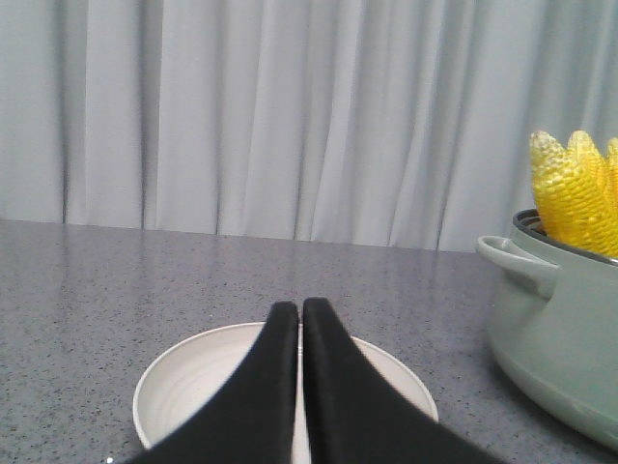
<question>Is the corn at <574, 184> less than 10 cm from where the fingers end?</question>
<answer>No.</answer>
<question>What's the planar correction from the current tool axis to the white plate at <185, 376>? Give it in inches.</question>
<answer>left: 3.0, down: 6.3</answer>
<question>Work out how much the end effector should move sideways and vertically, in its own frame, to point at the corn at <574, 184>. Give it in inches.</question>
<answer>right: 7.5, down: 1.2</answer>
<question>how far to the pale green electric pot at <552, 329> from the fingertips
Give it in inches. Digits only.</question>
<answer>10.9</answer>
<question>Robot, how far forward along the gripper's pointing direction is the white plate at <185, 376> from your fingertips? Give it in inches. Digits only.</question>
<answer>6.8</answer>
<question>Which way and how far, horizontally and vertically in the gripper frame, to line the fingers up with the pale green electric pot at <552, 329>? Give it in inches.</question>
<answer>right: 6.9, down: 4.9</answer>
